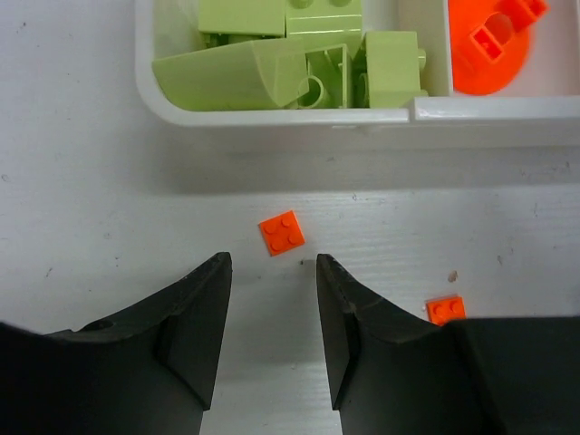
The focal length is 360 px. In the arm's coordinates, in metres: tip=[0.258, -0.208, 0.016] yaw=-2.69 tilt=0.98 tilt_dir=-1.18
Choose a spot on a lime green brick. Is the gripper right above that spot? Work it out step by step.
Lime green brick: at (260, 74)
Spot straight below the gripper: (277, 260)
Offset right in the image: about -0.006 m
Offset up in the image: about 0.051 m
Image right, in the arm's axes = (cos(yaw), sin(yaw)) = (cos(-2.69), sin(-2.69)) = (-0.900, -0.436)
Image up, in the arm's axes = (-sin(yaw), cos(yaw)) = (0.436, -0.900)
Move = offset right * image right + offset up * image up = -0.006 * (-0.900, -0.436) + 0.051 * (0.436, -0.900) = (0.028, -0.043) m
Goal = tip + move = (0.258, -0.208) + (0.028, -0.043) = (0.286, -0.251) m
Length of the move = sqrt(0.028^2 + (-0.043)^2) = 0.051 m
Lined up (within 0.02 m)? 0.051 >= 0.02, so no
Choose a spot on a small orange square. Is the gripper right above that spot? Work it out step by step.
Small orange square: at (283, 236)
Spot straight below the gripper: (277, 260)
Offset right in the image: about 0.003 m
Offset up in the image: about 0.011 m
Image right, in the arm's axes = (cos(yaw), sin(yaw)) = (cos(-2.69), sin(-2.69)) = (-0.900, -0.436)
Image up, in the arm's axes = (-sin(yaw), cos(yaw)) = (0.436, -0.900)
Move = offset right * image right + offset up * image up = 0.003 * (-0.900, -0.436) + 0.011 * (0.436, -0.900) = (0.002, -0.011) m
Goal = tip + move = (0.258, -0.208) + (0.002, -0.011) = (0.260, -0.219) m
Length of the move = sqrt(0.002^2 + (-0.011)^2) = 0.011 m
Lined up (within 0.02 m)? 0.011 < 0.02, so yes
